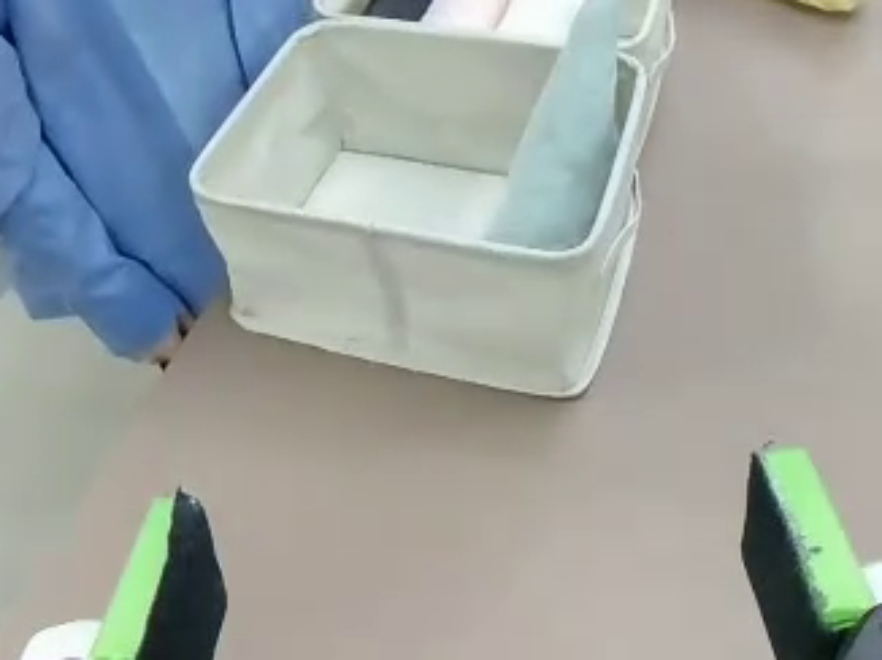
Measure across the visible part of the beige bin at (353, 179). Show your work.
Physical size ≈ 26.2 cm
Edges: (390, 364), (441, 32)
Size in pixels = √((441 − 390)² + (364 − 32)²) = 336 px
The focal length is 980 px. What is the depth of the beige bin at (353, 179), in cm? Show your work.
Depth = focal length × physical size / size in pixels = 980 × 26.2 / 336 = 76.4 cm
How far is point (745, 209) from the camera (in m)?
0.766
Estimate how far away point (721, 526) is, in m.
0.573
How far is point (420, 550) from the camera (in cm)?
59.1
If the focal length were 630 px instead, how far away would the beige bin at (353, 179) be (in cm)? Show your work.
Depth = focal length × physical size / size in pixels = 630 × 26.2 / 336 = 49.1 cm
